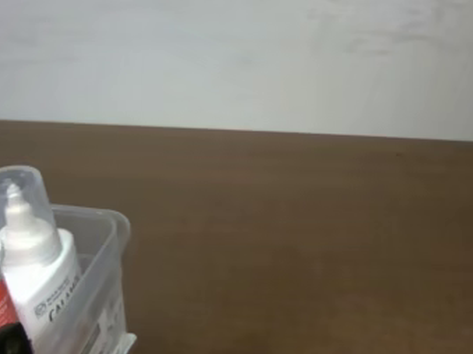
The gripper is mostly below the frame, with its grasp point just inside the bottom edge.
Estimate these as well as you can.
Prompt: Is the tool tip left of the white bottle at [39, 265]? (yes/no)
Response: no

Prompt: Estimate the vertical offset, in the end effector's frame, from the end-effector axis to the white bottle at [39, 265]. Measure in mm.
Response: 58 mm down.

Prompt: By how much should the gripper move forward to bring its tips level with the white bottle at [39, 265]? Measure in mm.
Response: Approximately 112 mm.

